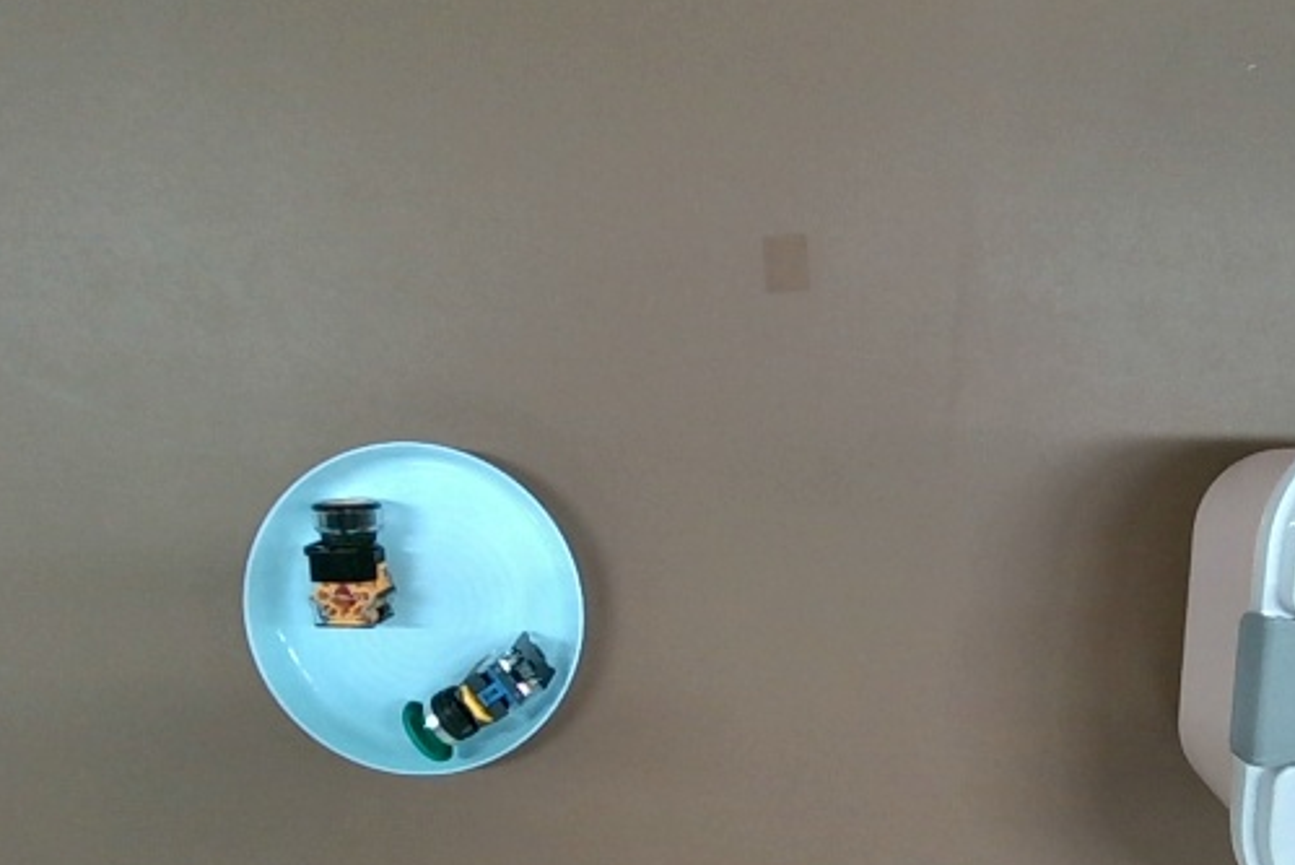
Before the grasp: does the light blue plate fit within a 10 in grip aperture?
Yes.
